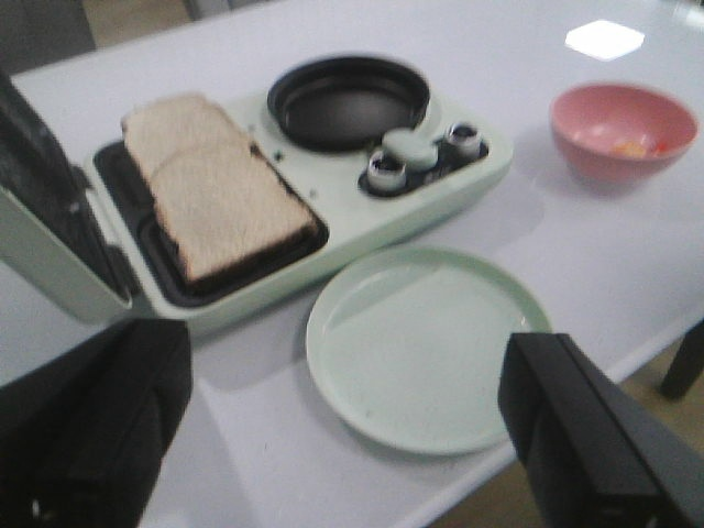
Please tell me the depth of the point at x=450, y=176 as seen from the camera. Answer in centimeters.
Roughly 47.5 centimetres.
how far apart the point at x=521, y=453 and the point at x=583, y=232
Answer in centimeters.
I get 44.2 centimetres.
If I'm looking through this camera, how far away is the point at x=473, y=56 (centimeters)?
I'd say 73.0 centimetres.
